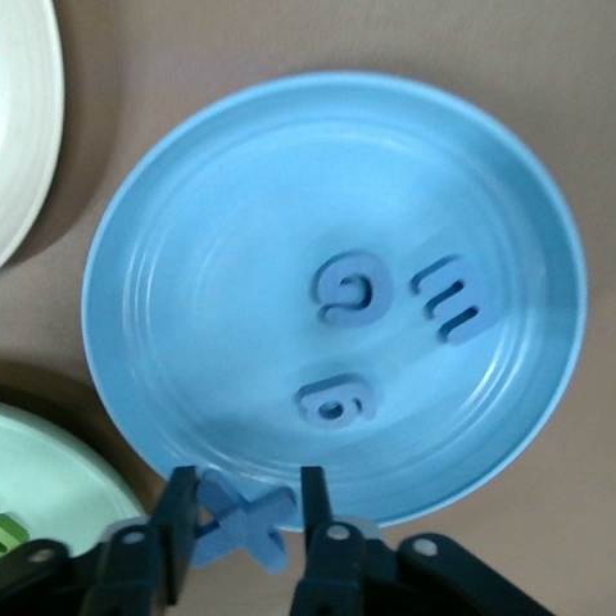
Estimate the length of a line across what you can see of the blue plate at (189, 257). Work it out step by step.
Actual span ≈ 19.1 cm
Opposite edges: (94, 237), (580, 343)
Span in pixels = √((580 − 94)² + (343 − 237)²) = 497 px
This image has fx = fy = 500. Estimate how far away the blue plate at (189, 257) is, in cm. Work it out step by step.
Distance from the camera = focal length × actual span ÷ span in pixels = 500 × 19.1 ÷ 497 = 19.2 cm
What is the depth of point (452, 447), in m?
0.230
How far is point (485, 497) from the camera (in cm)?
26.4
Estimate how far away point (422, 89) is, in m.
0.167
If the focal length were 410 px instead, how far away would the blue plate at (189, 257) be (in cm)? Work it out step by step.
Distance from the camera = focal length × actual span ÷ span in pixels = 410 × 19.1 ÷ 497 = 15.8 cm
